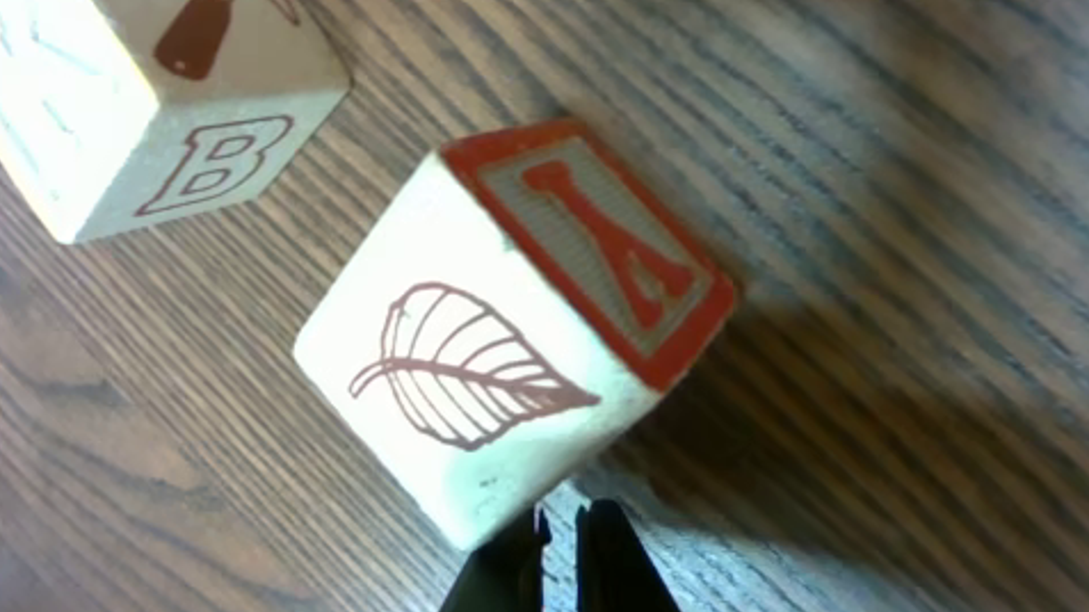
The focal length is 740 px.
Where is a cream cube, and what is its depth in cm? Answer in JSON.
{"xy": [528, 302], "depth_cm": 6.2}
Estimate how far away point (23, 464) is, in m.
0.173
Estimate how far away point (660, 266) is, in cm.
7.6
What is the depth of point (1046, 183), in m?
0.070
